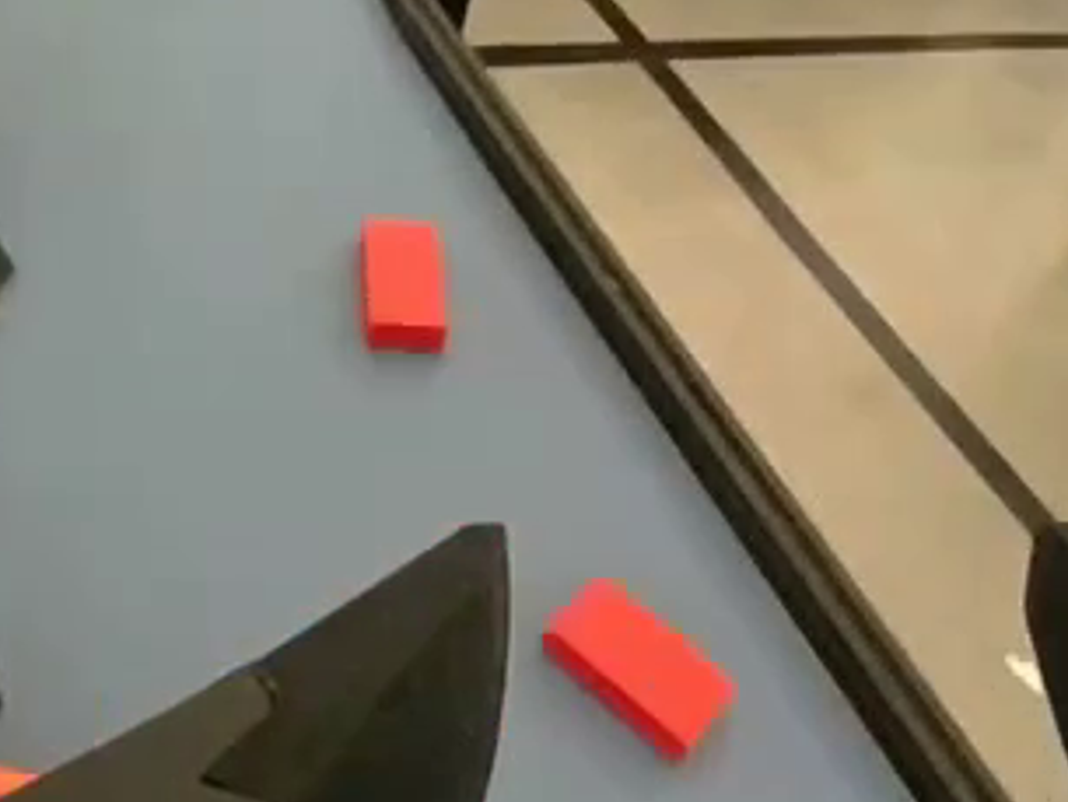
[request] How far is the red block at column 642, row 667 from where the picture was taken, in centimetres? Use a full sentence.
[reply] The red block at column 642, row 667 sits 36.0 cm from the camera.
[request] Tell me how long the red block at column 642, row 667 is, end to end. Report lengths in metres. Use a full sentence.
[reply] A ruler laid along the red block at column 642, row 667 would read about 0.058 m.
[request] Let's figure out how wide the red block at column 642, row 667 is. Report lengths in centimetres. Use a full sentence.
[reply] The red block at column 642, row 667 is approximately 3.1 cm in width.
